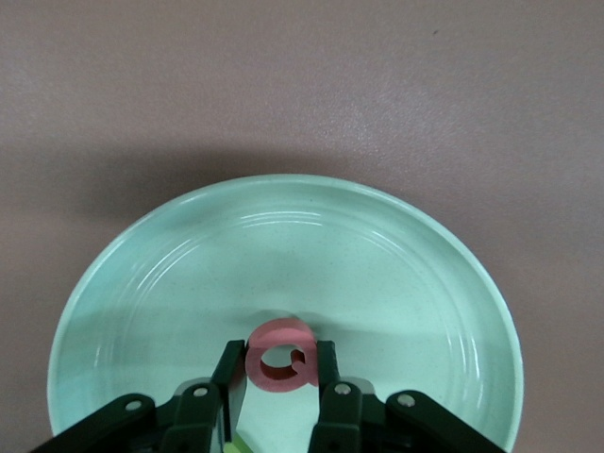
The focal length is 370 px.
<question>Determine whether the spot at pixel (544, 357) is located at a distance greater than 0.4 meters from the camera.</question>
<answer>Nope</answer>
